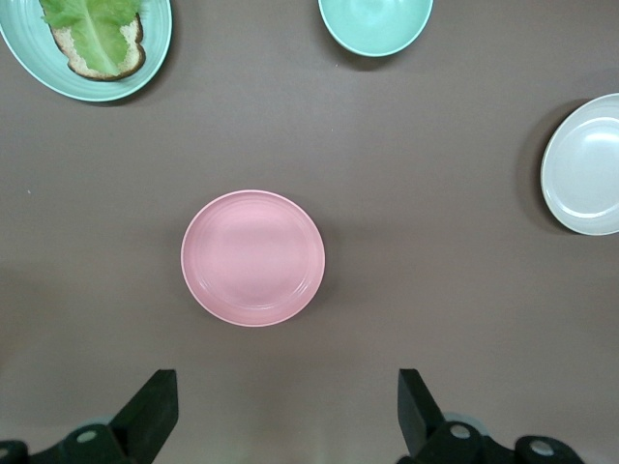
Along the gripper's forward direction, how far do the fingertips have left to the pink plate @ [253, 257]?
38.0cm
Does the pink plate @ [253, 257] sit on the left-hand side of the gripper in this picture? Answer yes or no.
Yes
